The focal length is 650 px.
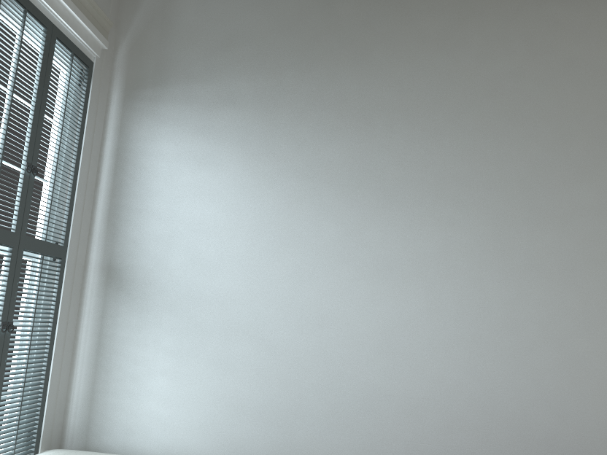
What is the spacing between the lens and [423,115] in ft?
10.9

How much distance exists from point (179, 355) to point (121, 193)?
907mm

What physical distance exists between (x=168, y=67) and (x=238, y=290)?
1.29 m

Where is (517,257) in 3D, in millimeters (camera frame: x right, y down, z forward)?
(1040, 143, 3156)

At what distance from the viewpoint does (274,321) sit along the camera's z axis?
10.6 ft

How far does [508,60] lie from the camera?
10.9 ft

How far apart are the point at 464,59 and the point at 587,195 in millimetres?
924

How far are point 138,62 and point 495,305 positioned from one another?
89.7 inches

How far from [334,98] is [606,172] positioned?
55.2 inches

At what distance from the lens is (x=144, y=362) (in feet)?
10.7

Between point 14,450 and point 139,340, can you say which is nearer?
point 14,450

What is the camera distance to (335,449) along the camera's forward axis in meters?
3.10

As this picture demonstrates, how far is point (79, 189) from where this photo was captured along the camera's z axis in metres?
3.30

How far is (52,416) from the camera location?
10.4 feet

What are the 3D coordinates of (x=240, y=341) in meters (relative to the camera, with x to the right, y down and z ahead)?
(-0.31, 0.57, 3.23)

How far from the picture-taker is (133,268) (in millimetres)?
3354

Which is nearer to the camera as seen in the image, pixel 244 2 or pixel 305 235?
pixel 305 235

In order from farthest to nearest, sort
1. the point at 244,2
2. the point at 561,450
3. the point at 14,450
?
the point at 244,2 > the point at 561,450 > the point at 14,450

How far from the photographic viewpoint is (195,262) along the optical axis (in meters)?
3.32

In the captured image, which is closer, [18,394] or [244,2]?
[18,394]

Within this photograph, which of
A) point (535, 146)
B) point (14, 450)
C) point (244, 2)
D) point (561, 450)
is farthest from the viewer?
point (244, 2)

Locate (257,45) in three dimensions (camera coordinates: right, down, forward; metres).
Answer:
(-0.25, -0.99, 3.48)

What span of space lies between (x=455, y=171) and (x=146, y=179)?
5.28ft
